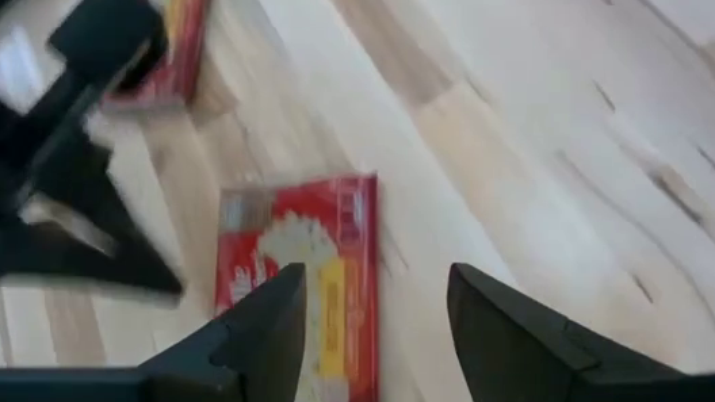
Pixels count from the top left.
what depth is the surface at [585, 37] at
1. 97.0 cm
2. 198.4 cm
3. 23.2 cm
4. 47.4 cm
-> 3. 23.2 cm
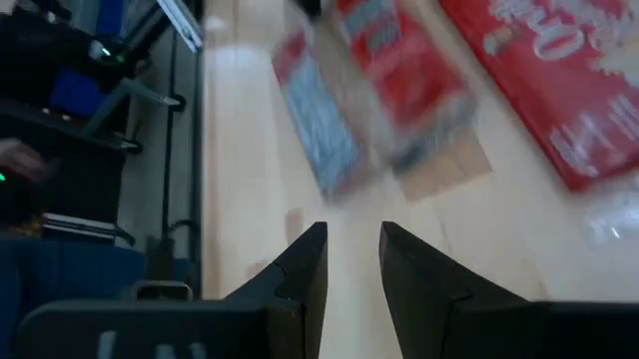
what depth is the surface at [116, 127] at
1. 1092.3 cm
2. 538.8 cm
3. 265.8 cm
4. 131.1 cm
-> 3. 265.8 cm
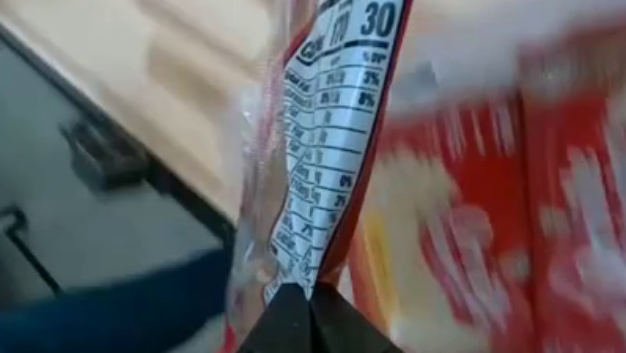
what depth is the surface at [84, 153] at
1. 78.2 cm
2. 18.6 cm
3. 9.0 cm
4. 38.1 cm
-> 4. 38.1 cm
